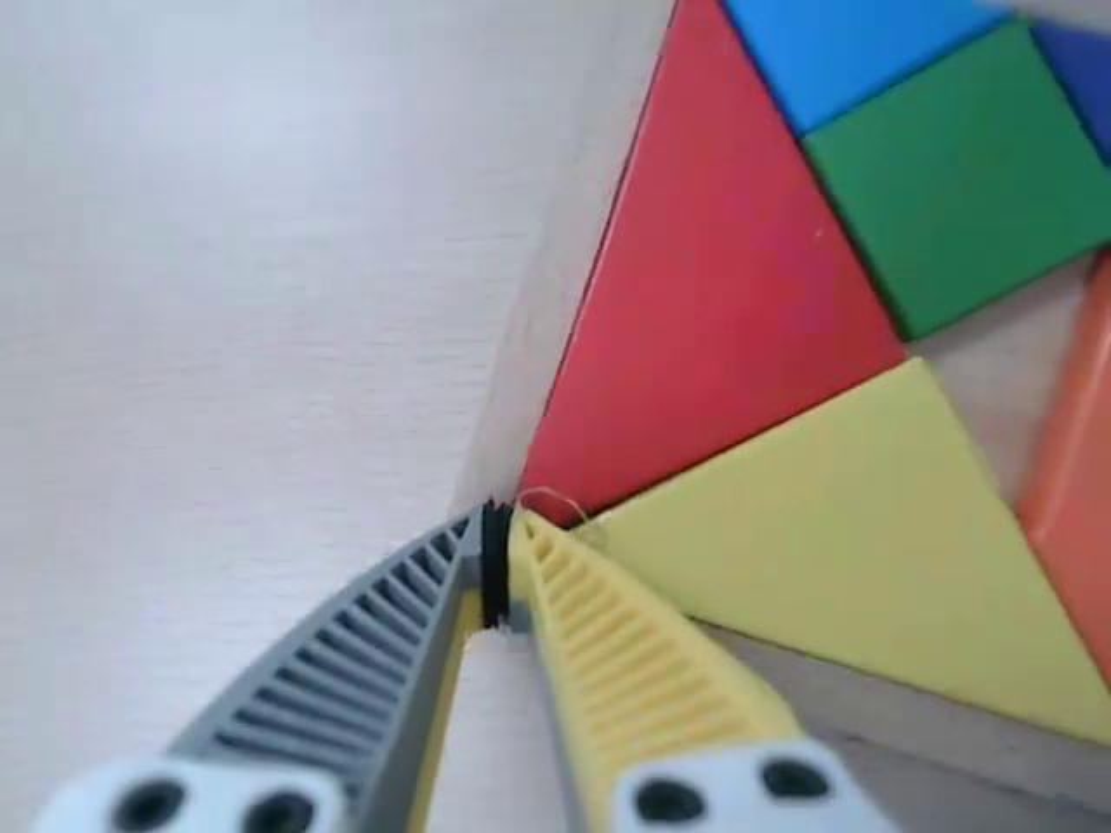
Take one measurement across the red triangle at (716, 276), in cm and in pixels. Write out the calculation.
True span ≈ 5.3 cm
Endpoints: (604, 239), (894, 334)
Span in pixels = sqrt((894 - 604)^2 + (334 - 239)^2) = 305 px
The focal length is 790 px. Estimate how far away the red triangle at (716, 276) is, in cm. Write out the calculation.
Distance from the camera = focal length * true span / span in pixels = 790 * 5.3 / 305 = 13.7 cm
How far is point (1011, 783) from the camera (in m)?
0.133
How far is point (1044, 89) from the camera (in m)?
0.133
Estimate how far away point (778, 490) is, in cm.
13.3
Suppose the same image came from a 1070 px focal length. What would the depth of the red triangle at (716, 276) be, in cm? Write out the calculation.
Distance from the camera = focal length * true span / span in pixels = 1070 * 5.3 / 305 = 18.6 cm
